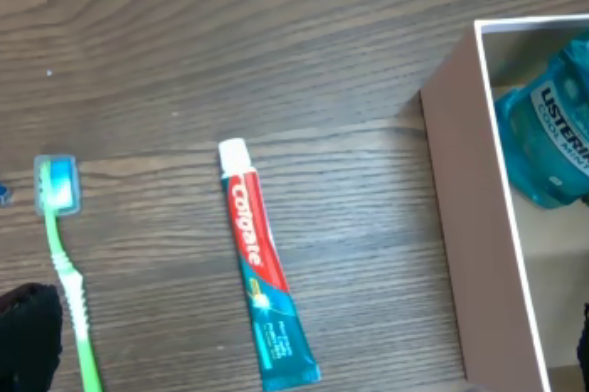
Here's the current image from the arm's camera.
If the toothpaste tube near (266, 264) is towed to the left on screen, is it being pulled toward the green toothbrush near (68, 273)? Answer: yes
If a robot asked for the rightmost of the toothpaste tube near (266, 264) and the green toothbrush near (68, 273) picked the toothpaste tube near (266, 264), did it make a mistake? Answer: no
